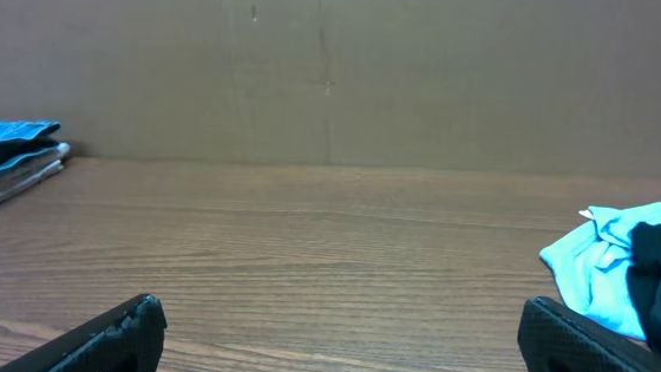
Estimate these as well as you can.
How far does the camera sit from the blue garment seen at (606, 259)? Its depth is about 382 millimeters.
Is it more than 300 millimeters from the camera to the brown cardboard wall seen at (320, 60)? (yes/no) yes
which is nearer, the surface at (340, 370) or the surface at (37, 85) The surface at (340, 370), it seems.
If I'm looking through this camera, how far away is the surface at (13, 344)? It's about 336 millimeters away.
